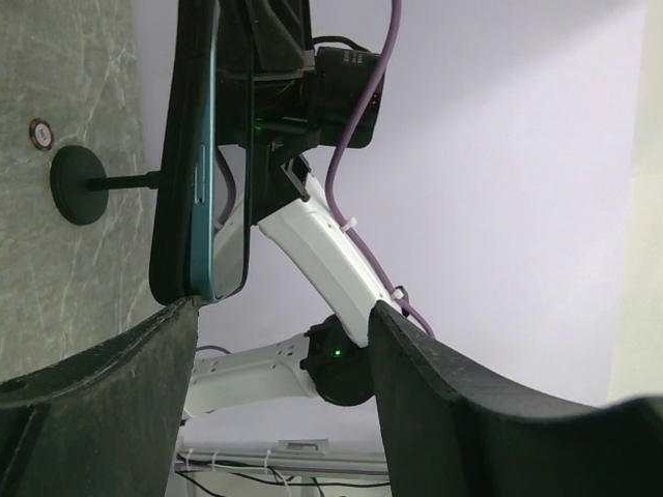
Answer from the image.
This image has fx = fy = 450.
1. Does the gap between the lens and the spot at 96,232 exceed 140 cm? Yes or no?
No
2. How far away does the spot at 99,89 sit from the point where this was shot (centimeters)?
66
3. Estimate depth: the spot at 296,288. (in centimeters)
85
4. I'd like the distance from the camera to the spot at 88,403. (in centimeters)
7
